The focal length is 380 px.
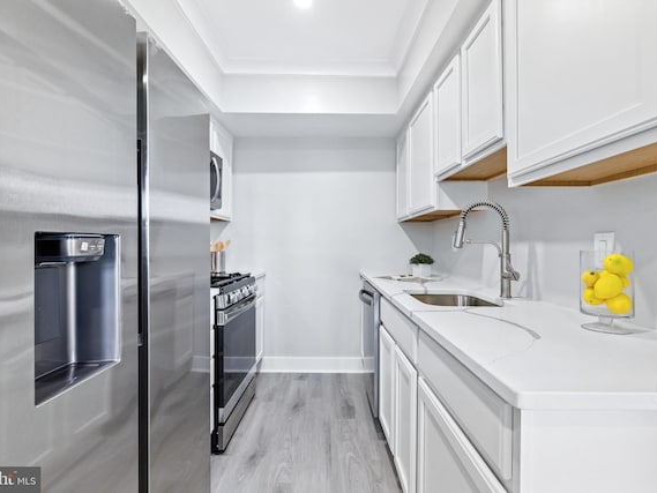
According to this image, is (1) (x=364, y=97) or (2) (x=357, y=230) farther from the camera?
(2) (x=357, y=230)

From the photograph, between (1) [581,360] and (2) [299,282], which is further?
(2) [299,282]

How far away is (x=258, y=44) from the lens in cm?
273

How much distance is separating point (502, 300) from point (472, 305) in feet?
0.82

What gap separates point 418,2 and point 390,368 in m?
2.07

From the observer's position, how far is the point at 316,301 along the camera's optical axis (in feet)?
12.0

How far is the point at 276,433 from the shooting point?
239cm

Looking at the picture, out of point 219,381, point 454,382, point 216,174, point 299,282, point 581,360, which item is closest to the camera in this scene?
point 581,360

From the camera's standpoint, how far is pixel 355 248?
3682 mm

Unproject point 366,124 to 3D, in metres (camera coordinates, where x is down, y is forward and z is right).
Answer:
(-1.04, 3.24, 0.33)

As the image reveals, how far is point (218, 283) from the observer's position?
2304 mm

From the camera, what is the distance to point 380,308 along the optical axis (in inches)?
93.4

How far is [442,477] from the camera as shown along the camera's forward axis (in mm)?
1107

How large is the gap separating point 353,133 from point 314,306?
1674 mm

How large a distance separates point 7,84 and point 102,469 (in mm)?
785

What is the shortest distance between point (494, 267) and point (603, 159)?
133cm

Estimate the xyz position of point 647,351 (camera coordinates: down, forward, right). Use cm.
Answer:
(25, 90, 75)

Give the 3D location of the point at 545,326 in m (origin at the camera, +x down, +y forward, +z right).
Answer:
(0.25, 1.18, 0.68)

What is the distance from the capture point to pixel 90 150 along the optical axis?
798 mm

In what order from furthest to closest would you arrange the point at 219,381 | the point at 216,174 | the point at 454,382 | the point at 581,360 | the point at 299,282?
the point at 299,282
the point at 216,174
the point at 219,381
the point at 454,382
the point at 581,360

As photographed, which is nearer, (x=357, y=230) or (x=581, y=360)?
(x=581, y=360)

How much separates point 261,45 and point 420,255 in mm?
1987

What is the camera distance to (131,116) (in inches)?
37.4
